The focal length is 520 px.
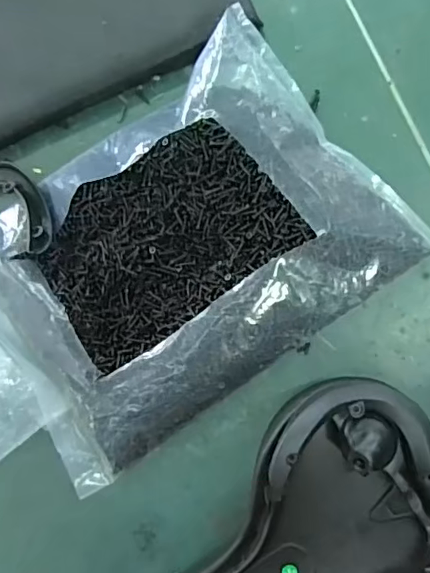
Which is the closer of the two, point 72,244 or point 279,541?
point 279,541

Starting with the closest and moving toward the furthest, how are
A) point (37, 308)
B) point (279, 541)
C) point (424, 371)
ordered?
point (279, 541), point (424, 371), point (37, 308)

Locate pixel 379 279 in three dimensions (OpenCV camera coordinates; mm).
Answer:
(120, -5, 373)

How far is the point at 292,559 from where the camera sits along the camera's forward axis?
0.334 meters

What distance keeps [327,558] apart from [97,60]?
0.411 m

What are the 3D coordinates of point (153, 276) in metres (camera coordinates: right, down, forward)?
(-0.046, -0.007, 0.403)

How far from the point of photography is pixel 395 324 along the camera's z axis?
0.375 m

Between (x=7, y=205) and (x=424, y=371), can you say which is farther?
(x=7, y=205)

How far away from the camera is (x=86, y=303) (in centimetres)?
40.5

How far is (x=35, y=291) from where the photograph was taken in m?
0.408

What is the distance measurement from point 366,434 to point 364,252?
12.8 cm

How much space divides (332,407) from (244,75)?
0.236 meters

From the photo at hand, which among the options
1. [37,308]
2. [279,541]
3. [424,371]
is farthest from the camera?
[37,308]

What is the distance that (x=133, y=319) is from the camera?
405mm

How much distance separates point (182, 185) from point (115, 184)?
55mm

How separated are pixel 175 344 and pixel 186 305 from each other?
3.2 centimetres

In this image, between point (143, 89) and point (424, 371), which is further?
point (143, 89)

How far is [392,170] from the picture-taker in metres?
0.390

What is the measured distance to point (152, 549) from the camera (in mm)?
393

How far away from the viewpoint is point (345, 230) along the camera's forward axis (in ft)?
1.201

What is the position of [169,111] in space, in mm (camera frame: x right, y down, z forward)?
(-35, -139, 420)

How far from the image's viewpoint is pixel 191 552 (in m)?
0.385

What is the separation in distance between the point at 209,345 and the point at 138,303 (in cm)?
7.0
